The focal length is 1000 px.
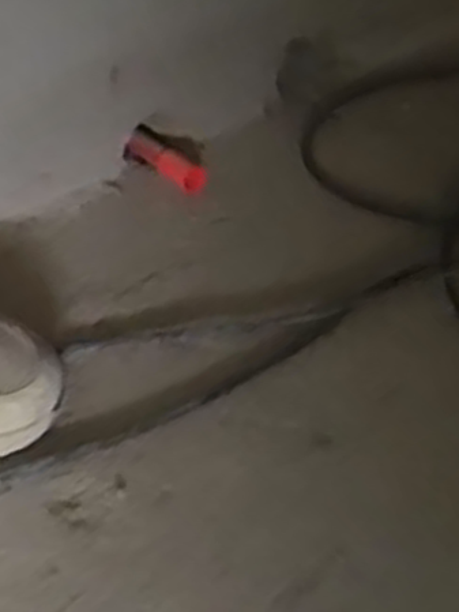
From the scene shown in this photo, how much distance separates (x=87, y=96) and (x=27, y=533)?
364 millimetres

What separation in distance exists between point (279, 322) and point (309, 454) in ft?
0.368

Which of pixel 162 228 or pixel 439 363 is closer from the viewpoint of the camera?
pixel 439 363

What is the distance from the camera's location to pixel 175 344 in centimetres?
74.0

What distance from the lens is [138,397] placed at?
719 millimetres

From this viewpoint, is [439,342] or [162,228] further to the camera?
[162,228]

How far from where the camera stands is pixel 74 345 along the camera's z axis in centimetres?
74.5

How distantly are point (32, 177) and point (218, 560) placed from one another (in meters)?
0.378

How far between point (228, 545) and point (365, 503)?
0.093 m

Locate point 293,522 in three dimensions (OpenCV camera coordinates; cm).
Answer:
(4.0, 13.2, 64.5)

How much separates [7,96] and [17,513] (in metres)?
0.325

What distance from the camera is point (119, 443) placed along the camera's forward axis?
68.5cm

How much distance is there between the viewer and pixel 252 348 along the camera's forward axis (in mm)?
746

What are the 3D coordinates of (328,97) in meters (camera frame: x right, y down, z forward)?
(0.098, -0.204, 0.967)

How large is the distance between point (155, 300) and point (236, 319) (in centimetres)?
6.5

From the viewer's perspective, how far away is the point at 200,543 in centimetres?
63.4

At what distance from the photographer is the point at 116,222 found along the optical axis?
852 millimetres

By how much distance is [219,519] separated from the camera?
642mm

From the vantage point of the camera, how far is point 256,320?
2.484ft

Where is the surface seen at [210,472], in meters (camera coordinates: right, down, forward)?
(-0.012, 0.105, 0.667)
